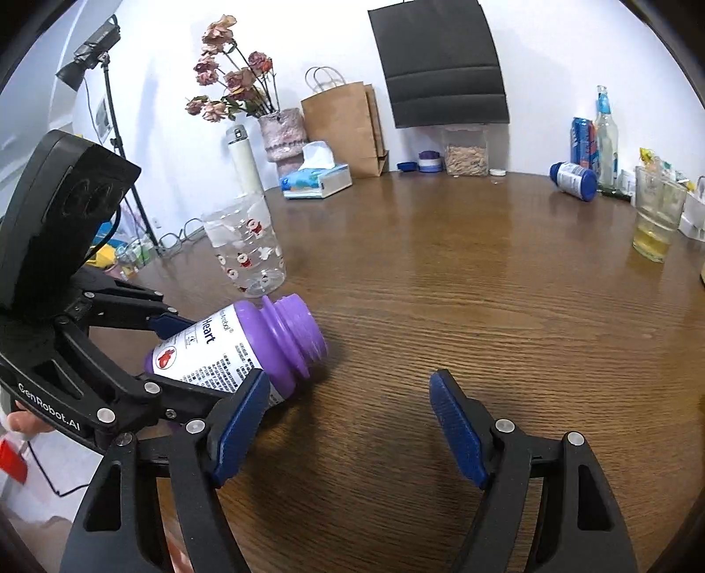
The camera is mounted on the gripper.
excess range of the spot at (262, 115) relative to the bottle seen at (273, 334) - 48.0cm
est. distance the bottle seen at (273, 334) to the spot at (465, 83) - 56.8cm
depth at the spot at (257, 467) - 12.2cm
